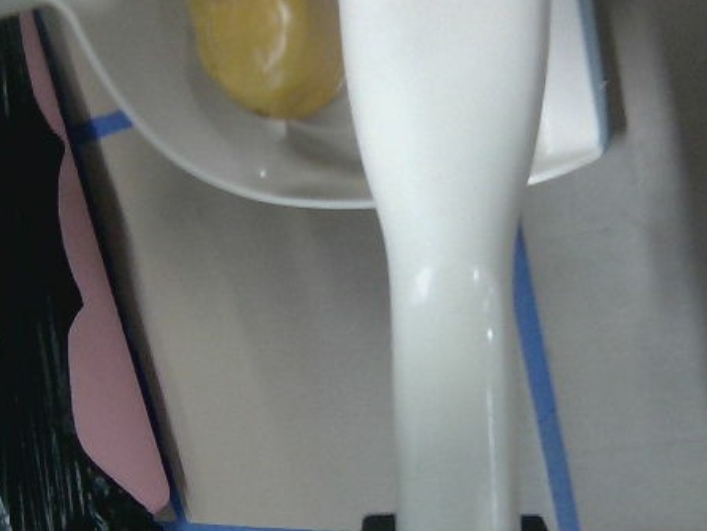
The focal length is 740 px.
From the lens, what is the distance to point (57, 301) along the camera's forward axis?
1.254 feet

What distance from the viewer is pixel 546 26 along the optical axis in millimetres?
131

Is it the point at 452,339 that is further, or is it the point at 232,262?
the point at 232,262

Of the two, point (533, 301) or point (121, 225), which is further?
point (121, 225)

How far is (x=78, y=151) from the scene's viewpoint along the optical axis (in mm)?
408

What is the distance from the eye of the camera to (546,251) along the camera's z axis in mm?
287

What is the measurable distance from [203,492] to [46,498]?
0.288ft

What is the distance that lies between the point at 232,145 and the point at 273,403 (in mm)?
145

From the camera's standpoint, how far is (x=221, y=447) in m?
0.403

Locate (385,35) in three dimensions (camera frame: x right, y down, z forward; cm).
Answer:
(0.6, -4.0, 13.0)

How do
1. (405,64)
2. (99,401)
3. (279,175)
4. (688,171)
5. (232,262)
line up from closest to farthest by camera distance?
(405,64)
(688,171)
(279,175)
(232,262)
(99,401)

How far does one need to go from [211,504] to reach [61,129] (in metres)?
0.220

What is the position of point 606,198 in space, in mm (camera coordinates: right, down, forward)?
(94, -25, 271)

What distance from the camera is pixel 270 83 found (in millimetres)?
256

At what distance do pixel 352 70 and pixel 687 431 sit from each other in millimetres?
212

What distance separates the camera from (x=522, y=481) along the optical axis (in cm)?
31.4

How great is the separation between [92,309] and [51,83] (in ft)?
0.394

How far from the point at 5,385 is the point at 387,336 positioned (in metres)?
0.179

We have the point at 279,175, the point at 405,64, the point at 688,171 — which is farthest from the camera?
the point at 279,175

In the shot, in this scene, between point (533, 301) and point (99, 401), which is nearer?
point (533, 301)

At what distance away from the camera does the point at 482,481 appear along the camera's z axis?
130mm

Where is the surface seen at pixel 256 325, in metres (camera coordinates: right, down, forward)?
(-0.049, 0.030, 0.371)

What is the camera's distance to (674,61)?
0.820 ft
